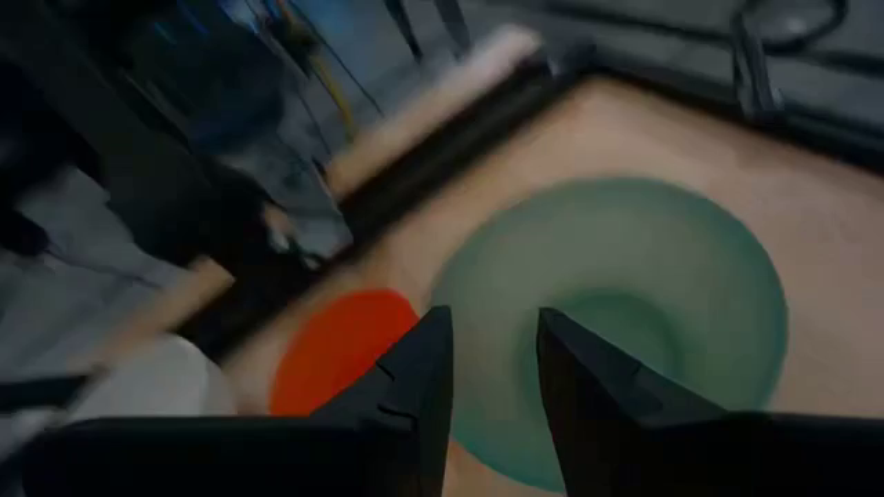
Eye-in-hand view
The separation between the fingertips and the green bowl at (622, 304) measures 197 mm.
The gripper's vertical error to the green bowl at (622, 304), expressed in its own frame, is 74 mm down.
